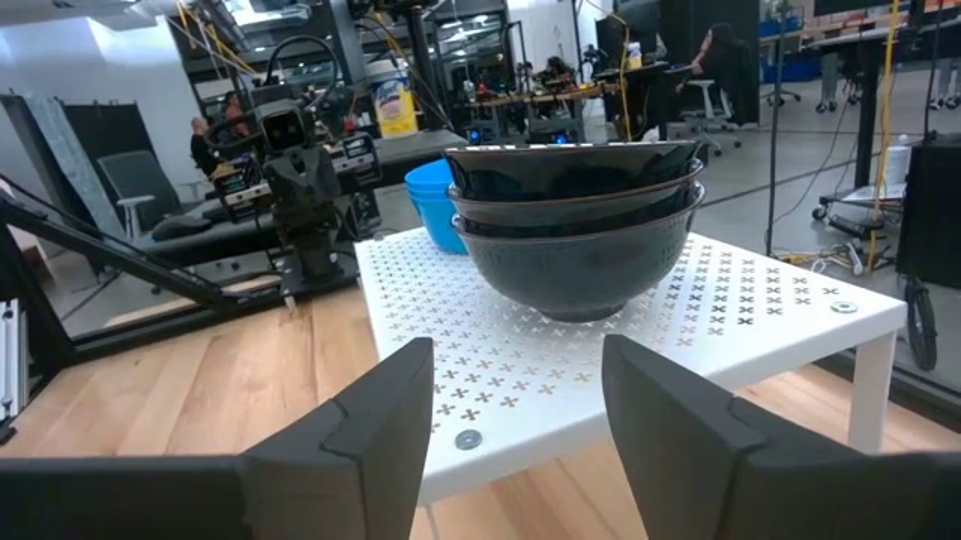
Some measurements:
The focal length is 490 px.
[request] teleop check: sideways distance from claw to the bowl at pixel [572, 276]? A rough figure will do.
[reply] Right 0.03 metres.
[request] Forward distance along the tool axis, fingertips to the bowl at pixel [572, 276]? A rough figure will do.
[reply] 0.09 metres.
